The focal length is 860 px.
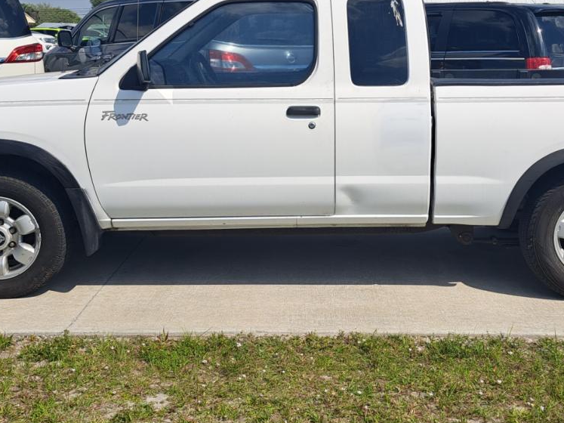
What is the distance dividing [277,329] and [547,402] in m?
1.52

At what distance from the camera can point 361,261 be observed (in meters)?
6.08

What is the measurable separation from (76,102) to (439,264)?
8.73ft

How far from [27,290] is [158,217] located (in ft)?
2.95

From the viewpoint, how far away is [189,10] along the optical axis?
511 cm

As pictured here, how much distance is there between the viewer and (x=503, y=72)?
667cm

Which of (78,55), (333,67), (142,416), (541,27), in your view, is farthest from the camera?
(78,55)

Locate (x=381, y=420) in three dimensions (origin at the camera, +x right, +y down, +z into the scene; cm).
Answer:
(42, 87, 367)

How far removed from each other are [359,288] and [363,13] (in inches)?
67.3

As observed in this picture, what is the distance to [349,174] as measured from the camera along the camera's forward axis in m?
5.08

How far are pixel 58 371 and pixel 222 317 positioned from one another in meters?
1.04

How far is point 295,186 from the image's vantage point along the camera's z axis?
510cm

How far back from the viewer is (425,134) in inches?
196

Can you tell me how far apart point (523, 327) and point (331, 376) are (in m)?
1.27

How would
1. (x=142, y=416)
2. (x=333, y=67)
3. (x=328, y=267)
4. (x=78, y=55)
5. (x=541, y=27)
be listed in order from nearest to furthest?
(x=142, y=416) → (x=333, y=67) → (x=328, y=267) → (x=541, y=27) → (x=78, y=55)

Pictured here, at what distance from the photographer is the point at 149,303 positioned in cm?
524

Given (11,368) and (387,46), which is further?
(387,46)

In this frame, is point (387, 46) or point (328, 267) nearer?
point (387, 46)

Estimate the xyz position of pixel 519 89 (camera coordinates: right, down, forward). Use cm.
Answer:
(138, -71, 494)

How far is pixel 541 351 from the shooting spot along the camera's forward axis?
172 inches

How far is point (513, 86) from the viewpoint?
4947 millimetres

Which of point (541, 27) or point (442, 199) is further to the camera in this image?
point (541, 27)

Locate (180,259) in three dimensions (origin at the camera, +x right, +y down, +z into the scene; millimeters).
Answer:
(-708, 332, 6186)
